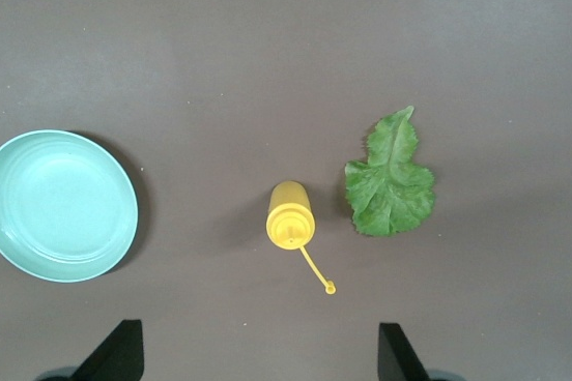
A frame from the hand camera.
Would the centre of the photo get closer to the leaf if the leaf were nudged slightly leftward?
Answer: yes
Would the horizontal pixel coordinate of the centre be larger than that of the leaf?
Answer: no
